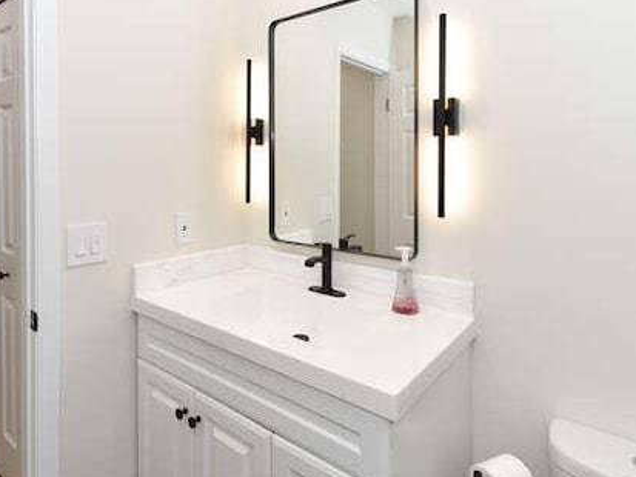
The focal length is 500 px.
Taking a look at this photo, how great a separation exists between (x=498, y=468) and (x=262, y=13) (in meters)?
1.70

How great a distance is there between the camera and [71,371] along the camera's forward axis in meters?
1.43

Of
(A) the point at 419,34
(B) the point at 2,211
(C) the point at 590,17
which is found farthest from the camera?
(B) the point at 2,211

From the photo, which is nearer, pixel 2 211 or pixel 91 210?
pixel 91 210

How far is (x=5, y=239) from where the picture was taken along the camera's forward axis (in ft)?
6.07

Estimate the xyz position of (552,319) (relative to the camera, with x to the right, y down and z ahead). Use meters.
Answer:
(0.60, 0.21, 1.38)

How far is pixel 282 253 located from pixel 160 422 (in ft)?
2.50

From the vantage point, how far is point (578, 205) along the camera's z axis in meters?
1.33

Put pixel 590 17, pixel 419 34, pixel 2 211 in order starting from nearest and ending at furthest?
1. pixel 590 17
2. pixel 419 34
3. pixel 2 211

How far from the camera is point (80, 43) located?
139 cm

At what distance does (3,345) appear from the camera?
1.88 meters

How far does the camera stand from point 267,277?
1.93 meters

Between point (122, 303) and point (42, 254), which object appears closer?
point (42, 254)

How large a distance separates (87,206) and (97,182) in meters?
0.08

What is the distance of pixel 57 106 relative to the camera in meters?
1.33

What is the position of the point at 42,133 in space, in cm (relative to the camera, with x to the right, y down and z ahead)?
(-77, -30, 130)

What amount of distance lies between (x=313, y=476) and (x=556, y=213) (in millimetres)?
891

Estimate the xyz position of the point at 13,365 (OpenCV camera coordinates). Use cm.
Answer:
(-122, 51, 184)

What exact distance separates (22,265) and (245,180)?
92 cm

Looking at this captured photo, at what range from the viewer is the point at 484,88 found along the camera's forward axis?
1.45 metres

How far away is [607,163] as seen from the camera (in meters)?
1.29

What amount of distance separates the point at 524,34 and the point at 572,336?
0.79 m
